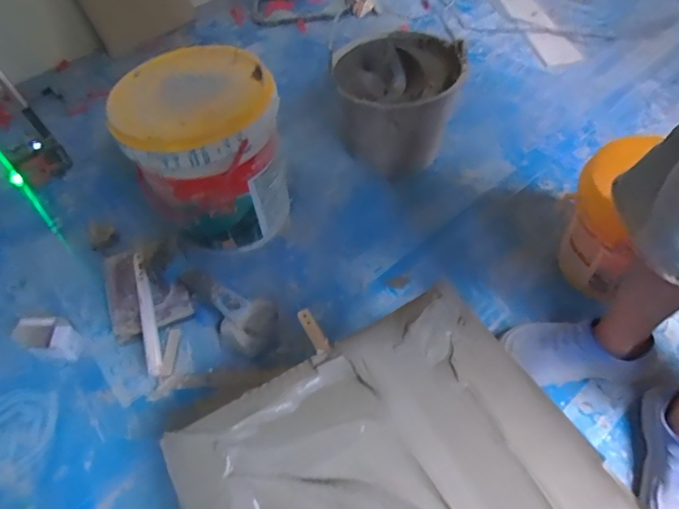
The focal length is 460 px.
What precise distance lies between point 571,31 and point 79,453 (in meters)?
1.749

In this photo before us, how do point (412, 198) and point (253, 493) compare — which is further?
point (412, 198)

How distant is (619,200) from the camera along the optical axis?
61.1cm

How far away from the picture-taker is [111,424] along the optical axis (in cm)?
82.8

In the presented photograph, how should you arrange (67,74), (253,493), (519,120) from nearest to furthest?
(253,493) < (519,120) < (67,74)

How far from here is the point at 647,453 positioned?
0.712m

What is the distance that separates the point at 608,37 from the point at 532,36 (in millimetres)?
220

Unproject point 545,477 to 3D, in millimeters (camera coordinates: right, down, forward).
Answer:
(179, 195, 398)

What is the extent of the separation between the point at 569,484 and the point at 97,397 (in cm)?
79.0

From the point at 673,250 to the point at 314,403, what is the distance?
44.7 cm

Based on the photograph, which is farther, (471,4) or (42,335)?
(471,4)

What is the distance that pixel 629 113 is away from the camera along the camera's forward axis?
1.207 meters

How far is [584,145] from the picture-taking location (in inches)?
45.98

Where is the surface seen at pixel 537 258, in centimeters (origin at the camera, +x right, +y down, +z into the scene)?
(41.6, 1.0, 96.0)

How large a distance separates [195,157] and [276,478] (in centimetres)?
55.3

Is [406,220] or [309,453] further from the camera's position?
[406,220]

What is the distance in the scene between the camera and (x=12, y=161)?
1145 millimetres

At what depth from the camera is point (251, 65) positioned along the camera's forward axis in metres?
0.928

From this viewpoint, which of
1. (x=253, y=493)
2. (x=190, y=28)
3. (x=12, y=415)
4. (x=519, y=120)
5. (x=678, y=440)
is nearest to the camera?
(x=253, y=493)

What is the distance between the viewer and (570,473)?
0.401m

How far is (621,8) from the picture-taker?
4.892ft

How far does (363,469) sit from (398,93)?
3.042 feet

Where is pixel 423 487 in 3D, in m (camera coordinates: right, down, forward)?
(0.073, 0.203, 0.398)
